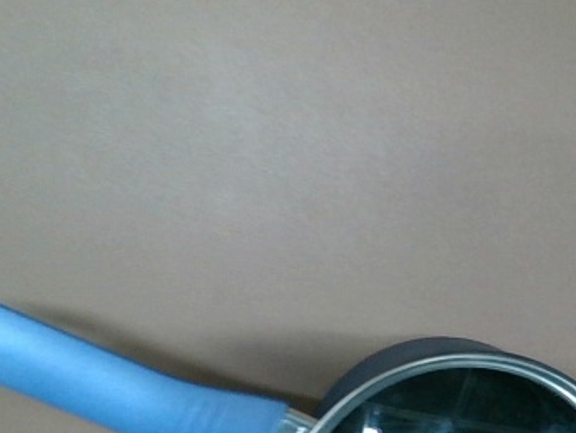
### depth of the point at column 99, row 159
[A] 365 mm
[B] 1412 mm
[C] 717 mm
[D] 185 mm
A

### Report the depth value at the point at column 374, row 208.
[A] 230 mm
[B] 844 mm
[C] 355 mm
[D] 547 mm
C

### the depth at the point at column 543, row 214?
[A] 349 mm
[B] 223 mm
A

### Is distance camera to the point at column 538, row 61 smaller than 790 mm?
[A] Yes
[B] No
A

